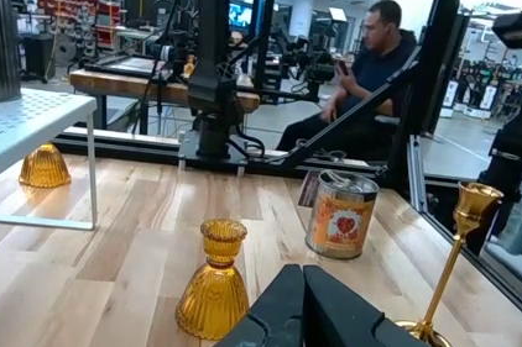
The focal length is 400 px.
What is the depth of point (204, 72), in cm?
67.2
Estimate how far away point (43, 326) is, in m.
0.331
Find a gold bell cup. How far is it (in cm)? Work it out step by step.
Pixel: (45, 169)
Edge pixels: (20, 176), (63, 161)
Span in the image = sqrt((63 - 20)**2 + (176 - 161)**2) = 46 px
Actual span ~ 6.4 cm
Depth = focal length * actual span / span in the image = 400 * 6.4 / 46 = 55.7 cm
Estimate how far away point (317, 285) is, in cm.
9.1
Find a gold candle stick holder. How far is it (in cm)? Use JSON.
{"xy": [479, 195], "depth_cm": 29.9}
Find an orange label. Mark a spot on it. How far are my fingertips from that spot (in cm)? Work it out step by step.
Where the fingertips would meet: at (303, 291), depth ~ 11.0 cm
Orange label: at (342, 216), depth ~ 48.8 cm
Ahead = object depth - fingertip depth = 48.8 - 11.0 = 37.8 cm
Right of the fingertips ~ 8.2 cm
Down from the fingertips ~ -2.5 cm
Total distance = sqrt(ahead**2 + right**2 + down**2) = sqrt(37.8**2 + 8.2**2 + (-2.5)**2) = 38.8 cm
